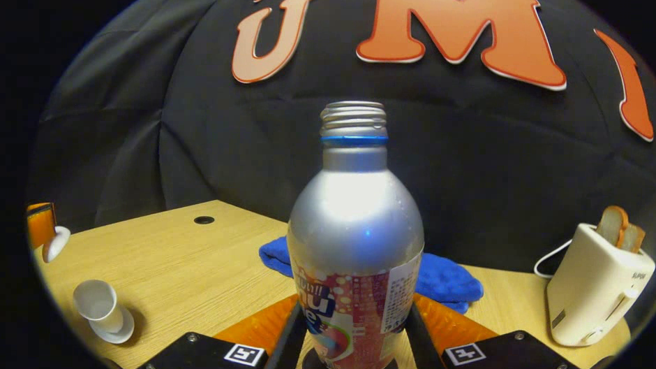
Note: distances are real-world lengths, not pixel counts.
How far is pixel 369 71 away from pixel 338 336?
0.401 metres

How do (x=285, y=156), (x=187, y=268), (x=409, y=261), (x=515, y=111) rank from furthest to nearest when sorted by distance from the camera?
(x=285, y=156) → (x=187, y=268) → (x=515, y=111) → (x=409, y=261)

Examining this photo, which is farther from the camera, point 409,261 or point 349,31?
point 349,31

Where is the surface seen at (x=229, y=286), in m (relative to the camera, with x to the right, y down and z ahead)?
(-0.151, 0.166, 0.281)

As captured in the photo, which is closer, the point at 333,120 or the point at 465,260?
the point at 333,120

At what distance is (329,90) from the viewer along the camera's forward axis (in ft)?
1.272

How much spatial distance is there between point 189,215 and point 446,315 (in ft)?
2.033

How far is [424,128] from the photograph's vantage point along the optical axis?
1.056 feet

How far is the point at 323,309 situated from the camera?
88 mm

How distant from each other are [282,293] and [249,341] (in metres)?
0.226

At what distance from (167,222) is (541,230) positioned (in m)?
0.832

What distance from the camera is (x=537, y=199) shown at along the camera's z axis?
251 millimetres

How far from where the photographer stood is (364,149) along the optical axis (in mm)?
87

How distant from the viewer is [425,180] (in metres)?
0.345

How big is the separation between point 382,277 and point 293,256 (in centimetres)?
3.9

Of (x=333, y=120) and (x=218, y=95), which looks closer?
(x=333, y=120)

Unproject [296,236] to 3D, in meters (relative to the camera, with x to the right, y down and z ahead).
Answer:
(-0.013, 0.024, 0.090)

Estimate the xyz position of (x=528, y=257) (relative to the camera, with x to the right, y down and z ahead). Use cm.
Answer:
(38.7, 15.6, 28.3)

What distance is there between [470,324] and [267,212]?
538 mm

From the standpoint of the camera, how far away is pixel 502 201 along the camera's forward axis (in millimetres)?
288

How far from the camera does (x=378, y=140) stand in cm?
8.8

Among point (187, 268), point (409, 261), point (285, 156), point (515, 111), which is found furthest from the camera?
point (285, 156)

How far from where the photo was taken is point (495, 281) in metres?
0.291
